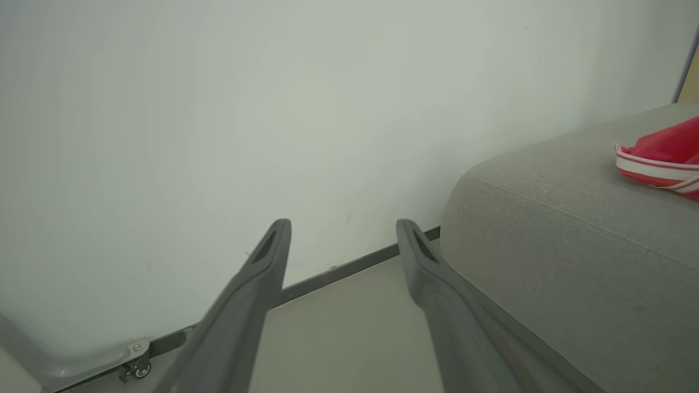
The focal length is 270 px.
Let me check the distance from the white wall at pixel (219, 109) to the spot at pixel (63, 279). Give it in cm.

45.5 cm

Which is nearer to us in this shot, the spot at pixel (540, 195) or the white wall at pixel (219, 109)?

the spot at pixel (540, 195)

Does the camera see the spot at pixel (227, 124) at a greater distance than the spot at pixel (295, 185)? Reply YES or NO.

NO

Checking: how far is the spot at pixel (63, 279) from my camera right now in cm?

49.3 cm

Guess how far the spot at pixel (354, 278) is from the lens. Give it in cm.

78.2 cm

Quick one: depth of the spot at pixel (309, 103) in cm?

57.6 cm

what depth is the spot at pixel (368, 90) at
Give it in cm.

61.9 cm

